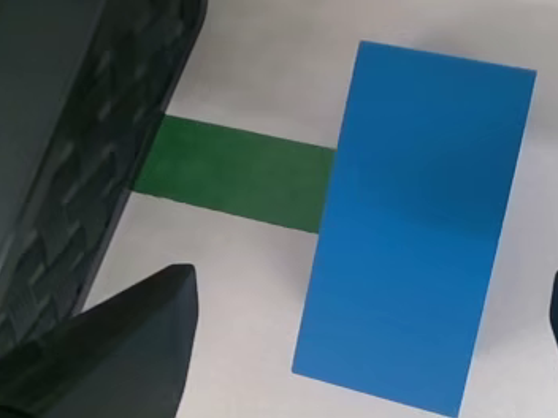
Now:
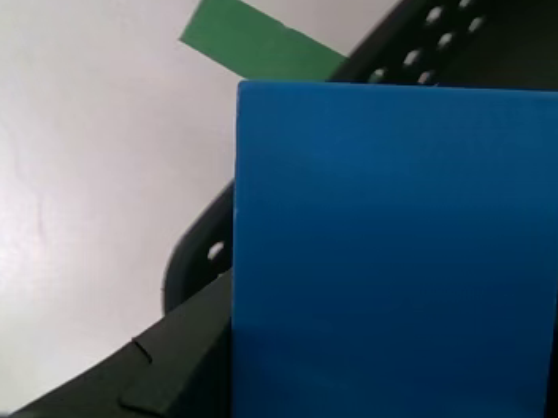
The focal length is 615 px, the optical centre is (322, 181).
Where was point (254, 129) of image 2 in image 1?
moved
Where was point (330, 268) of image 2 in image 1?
moved
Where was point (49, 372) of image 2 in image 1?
out of view
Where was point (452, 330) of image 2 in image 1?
moved
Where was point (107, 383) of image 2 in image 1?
on the gripper
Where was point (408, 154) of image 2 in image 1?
moved
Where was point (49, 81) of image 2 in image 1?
out of view
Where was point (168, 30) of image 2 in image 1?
out of view
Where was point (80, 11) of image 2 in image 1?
out of view
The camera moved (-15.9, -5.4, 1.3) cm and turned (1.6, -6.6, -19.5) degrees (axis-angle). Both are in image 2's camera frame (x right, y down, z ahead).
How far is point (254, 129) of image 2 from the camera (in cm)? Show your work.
Same point in image 1: it moved, so can't triangulate
Depth ≈ 7.8 cm
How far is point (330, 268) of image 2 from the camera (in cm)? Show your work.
Same point in image 1: it moved, so can't triangulate
Depth ≈ 7.9 cm
